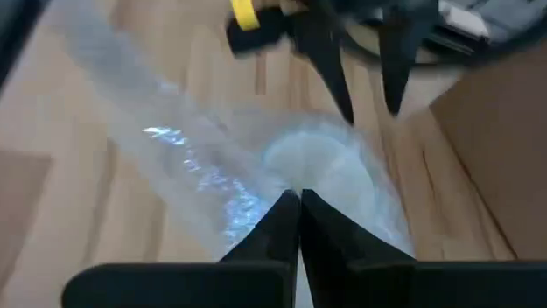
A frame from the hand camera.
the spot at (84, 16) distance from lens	29 centimetres
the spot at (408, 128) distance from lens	40 centimetres
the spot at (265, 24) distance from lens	18 centimetres
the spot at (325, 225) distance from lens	7 centimetres
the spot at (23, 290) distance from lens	18 centimetres
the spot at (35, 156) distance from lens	22 centimetres
